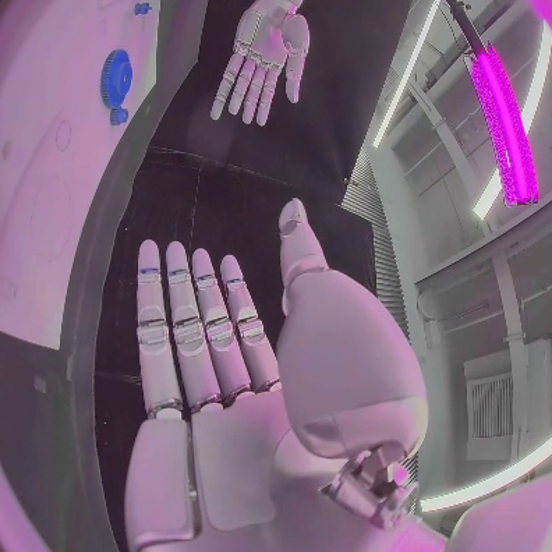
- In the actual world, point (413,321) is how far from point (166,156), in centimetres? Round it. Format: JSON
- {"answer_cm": 199}
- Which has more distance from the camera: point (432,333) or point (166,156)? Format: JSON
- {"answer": "point (432,333)"}
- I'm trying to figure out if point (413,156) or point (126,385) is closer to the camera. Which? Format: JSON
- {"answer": "point (126,385)"}
